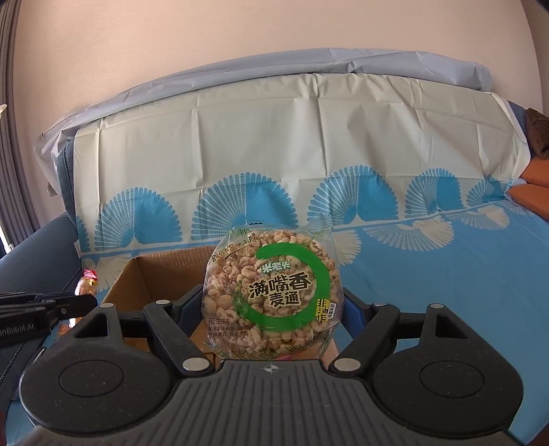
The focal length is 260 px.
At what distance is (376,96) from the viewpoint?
616mm

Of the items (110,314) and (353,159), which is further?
(353,159)

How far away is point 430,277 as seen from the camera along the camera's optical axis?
439 mm

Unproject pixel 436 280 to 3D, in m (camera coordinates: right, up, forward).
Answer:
(0.325, -0.101, 0.425)

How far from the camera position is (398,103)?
0.620 m

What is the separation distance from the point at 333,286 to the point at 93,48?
3.498 feet

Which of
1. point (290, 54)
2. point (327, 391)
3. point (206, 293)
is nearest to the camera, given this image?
point (327, 391)

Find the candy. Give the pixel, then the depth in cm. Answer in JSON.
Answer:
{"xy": [87, 284], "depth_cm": 17.6}

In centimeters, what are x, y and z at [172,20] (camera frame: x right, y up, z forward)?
(-33.4, 69.9, 59.0)

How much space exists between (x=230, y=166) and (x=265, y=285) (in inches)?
21.64

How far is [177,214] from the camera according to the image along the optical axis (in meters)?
0.620

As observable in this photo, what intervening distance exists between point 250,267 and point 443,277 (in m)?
0.475

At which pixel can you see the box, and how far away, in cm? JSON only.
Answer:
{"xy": [137, 284], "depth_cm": 39.4}

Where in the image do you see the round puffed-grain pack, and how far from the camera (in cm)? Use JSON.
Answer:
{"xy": [272, 292], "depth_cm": 11.6}

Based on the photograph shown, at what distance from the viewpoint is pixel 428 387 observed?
43mm

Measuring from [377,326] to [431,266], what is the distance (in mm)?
497

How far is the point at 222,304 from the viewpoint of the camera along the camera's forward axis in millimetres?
115

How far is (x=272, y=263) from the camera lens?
123 millimetres

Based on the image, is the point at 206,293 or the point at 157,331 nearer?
the point at 157,331

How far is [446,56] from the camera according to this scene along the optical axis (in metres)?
0.629
